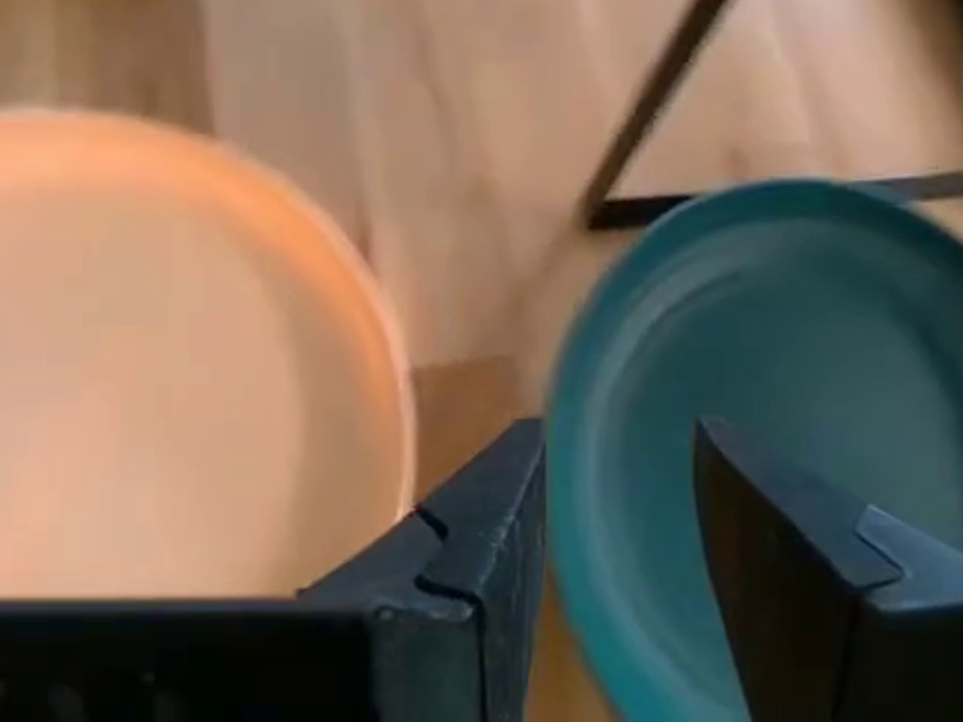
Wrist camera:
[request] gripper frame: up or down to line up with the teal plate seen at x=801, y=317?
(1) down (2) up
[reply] 1
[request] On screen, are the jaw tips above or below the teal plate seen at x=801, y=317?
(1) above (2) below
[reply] 2
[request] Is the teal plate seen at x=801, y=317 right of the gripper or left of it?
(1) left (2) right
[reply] 2
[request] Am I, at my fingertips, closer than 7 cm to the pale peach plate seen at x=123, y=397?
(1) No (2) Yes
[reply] 1
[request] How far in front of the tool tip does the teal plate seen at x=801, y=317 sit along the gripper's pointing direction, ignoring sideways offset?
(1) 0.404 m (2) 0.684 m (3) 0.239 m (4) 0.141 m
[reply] 4
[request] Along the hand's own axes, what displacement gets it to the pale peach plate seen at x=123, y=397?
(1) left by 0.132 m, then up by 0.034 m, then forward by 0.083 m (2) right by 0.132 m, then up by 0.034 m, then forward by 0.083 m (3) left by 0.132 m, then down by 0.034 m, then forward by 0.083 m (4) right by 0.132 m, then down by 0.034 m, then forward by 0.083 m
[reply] 3
